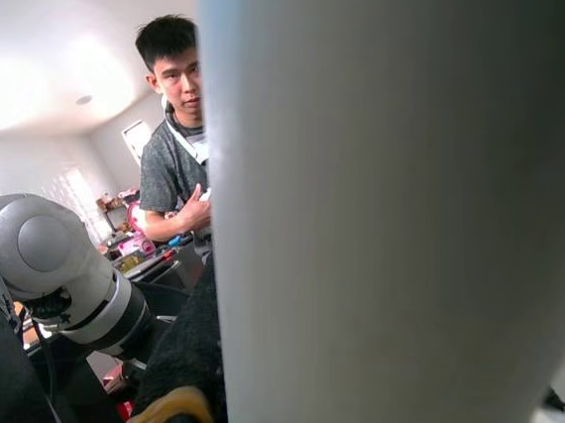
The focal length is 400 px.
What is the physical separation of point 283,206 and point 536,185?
0.091 ft

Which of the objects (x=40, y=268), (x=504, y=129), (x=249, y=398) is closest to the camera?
(x=504, y=129)

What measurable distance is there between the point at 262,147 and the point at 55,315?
32.0 cm

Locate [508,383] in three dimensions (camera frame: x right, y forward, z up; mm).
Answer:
(33, 58, -25)

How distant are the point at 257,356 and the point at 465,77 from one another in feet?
0.15

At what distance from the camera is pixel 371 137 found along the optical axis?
0.04 metres

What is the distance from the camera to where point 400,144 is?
0.138 ft

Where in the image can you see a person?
(177,152)

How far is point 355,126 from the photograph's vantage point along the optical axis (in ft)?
0.14

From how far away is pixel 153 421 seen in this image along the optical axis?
0.06 m

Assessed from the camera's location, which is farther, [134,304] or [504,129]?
[134,304]

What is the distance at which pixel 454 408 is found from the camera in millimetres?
58

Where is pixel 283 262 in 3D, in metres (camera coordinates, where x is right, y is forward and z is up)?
(0.000, 0.052, -0.007)

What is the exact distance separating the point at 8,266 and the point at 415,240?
29.0 cm

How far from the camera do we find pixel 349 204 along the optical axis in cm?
4.6

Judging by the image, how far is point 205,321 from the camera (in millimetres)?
72

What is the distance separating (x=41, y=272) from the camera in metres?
0.28

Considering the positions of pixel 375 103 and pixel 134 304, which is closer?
pixel 375 103
